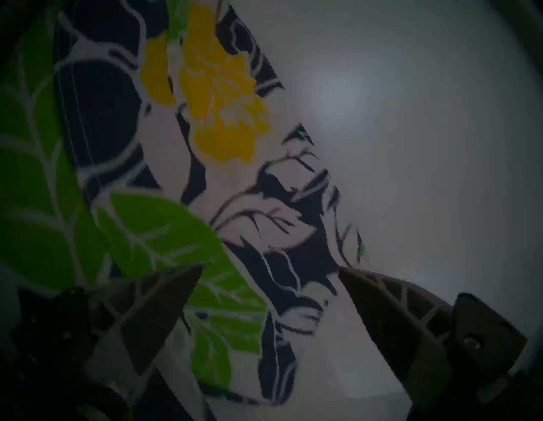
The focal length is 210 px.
Which would the camera see as farther away: the spot at (337, 381) or the spot at (350, 56)? Answer in JSON. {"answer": "spot at (337, 381)"}
Depth estimate for the spot at (395, 248), please. Measure in cm. A rough figure will do. Answer in JSON. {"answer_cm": 29}
How distant is the spot at (412, 291) from the spot at (463, 101)? Measure in cm. A rough figure will do. Answer in JSON. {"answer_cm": 49}
Give me the depth of the spot at (463, 101). Measure in cm. A rough figure will do. Answer in JSON. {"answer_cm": 33}
i need the depth for the spot at (432, 91)
Measure in cm. A rough figure will do. Answer in JSON. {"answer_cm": 32}
